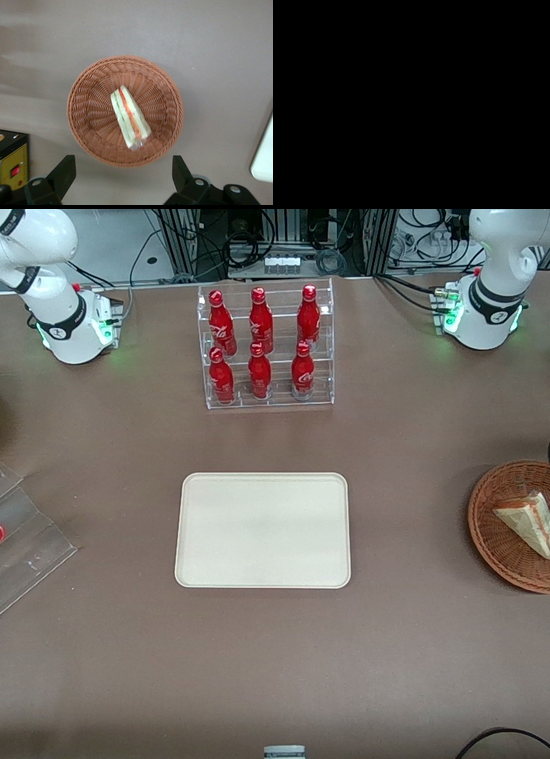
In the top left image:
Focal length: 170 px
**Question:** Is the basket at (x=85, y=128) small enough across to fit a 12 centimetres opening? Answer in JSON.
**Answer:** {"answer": false}

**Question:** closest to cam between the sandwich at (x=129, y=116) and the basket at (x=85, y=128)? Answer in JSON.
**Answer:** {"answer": "sandwich"}

